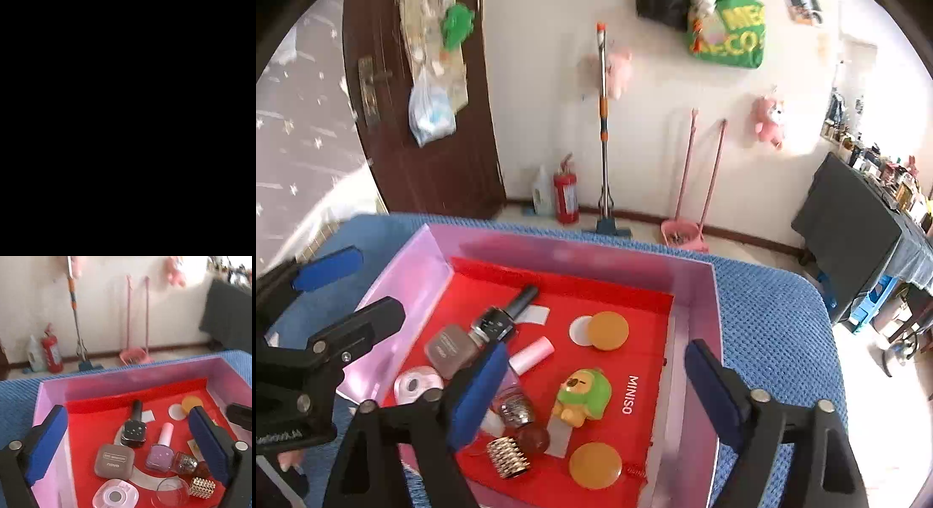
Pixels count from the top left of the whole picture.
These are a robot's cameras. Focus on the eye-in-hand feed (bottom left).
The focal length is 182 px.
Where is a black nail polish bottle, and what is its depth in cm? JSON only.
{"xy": [135, 431], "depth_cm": 23.6}
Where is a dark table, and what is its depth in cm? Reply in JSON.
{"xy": [235, 319], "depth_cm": 119.4}
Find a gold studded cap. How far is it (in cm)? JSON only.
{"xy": [202, 487], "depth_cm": 16.2}
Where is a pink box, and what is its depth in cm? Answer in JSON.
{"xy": [52, 478], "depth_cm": 17.6}
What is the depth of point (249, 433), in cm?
23.5
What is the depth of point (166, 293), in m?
1.36
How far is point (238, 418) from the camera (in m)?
0.12
